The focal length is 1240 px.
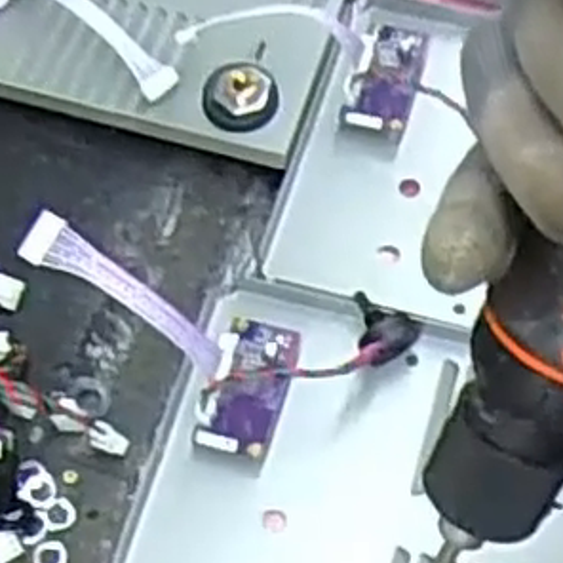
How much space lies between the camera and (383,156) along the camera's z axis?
2.031 feet

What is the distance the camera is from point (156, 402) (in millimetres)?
565

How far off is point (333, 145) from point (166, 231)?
0.093 metres

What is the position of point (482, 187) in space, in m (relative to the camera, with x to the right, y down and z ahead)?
(0.041, -0.019, 0.255)

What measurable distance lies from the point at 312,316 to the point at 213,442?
76 millimetres

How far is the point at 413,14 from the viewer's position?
2.119 feet

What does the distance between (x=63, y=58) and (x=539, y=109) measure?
43.5 centimetres

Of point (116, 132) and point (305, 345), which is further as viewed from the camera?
point (116, 132)

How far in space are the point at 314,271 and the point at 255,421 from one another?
8.9 centimetres

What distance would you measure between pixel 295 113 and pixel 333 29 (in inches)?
1.74

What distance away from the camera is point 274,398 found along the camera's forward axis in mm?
547

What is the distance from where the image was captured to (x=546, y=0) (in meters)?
0.226

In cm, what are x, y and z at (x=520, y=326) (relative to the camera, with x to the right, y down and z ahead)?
(5.0, 0.9, 26.1)

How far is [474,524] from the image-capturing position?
0.287 meters

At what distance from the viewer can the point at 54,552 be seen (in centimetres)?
53.5

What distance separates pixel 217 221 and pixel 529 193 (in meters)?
0.391

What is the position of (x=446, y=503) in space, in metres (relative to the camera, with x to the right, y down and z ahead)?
(0.039, 0.052, 0.290)

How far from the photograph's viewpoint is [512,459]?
0.906 ft

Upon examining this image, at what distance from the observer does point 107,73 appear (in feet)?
2.050

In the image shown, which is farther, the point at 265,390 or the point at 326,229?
the point at 326,229
